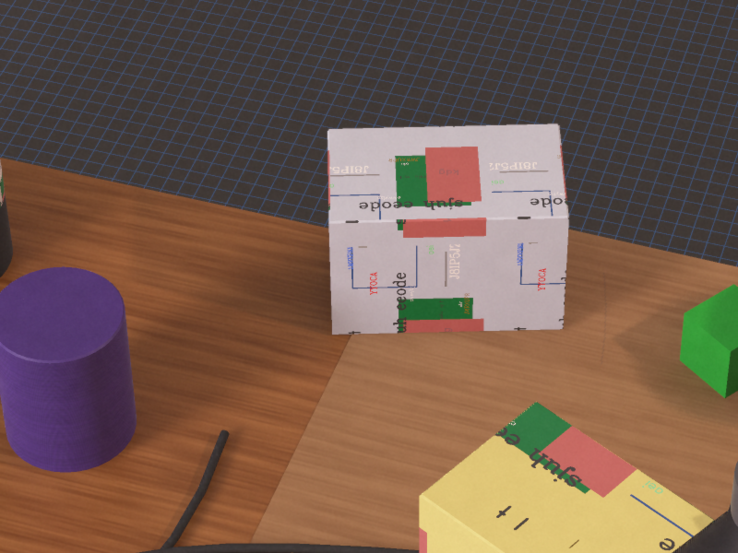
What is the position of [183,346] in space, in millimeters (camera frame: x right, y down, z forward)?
(-90, 34, 1314)

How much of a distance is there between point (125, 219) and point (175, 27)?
4.690ft

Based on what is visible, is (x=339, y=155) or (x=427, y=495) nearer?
(x=427, y=495)

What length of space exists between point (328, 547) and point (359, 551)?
14 mm

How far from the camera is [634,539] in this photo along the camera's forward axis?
102.7 centimetres

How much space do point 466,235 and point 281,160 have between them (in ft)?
4.52

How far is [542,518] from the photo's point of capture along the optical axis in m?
1.03

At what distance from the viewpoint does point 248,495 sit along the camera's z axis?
124.6cm

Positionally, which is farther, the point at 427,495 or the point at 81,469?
the point at 81,469

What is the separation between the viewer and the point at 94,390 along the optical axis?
122.5cm

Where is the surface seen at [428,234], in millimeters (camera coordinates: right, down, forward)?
(28, -20, 1271)

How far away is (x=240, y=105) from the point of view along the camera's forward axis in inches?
106.25

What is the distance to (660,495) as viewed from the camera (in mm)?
1043

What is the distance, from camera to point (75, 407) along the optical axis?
1.23 metres

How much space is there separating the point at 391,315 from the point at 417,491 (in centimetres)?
10.2

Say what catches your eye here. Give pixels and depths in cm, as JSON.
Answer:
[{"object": "cylinder", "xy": [65, 370], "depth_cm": 120.9}]

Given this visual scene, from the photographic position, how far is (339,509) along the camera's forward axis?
123.8cm

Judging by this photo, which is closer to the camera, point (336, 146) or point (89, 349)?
point (89, 349)
